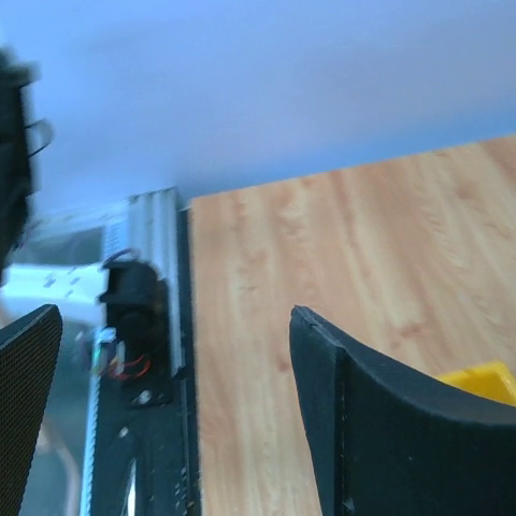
[INFO] the yellow tray at (487, 381) left/right of gripper: right
[INFO] remaining gripper advance to the yellow tray at (487, 381): 12.2 cm
